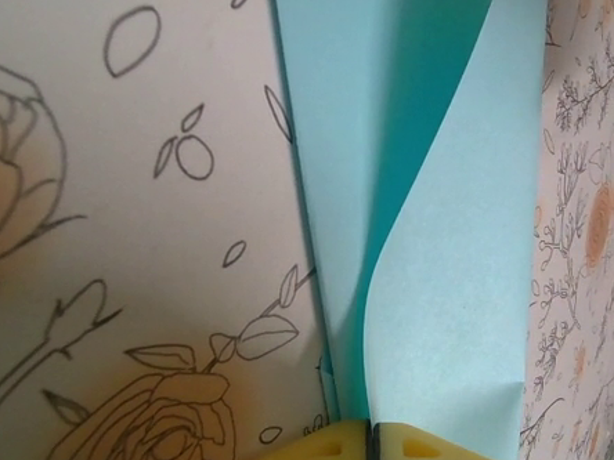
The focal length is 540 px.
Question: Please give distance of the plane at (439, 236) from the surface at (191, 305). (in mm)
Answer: roughly 50 mm

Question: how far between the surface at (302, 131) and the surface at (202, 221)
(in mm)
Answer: roughly 20 mm

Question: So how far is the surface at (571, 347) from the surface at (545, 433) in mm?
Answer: roughly 39 mm

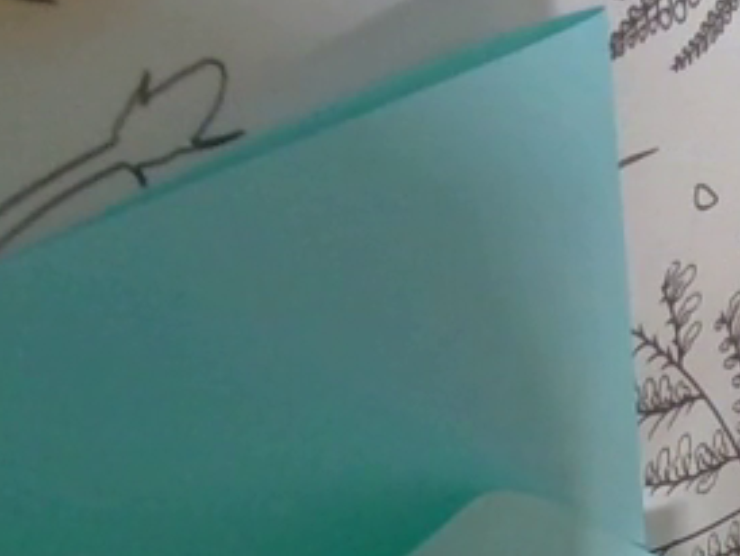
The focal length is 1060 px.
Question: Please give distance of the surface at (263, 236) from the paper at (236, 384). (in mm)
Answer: roughly 10 mm

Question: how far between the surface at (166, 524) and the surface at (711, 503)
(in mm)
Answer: roughly 71 mm

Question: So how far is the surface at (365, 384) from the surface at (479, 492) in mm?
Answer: roughly 18 mm

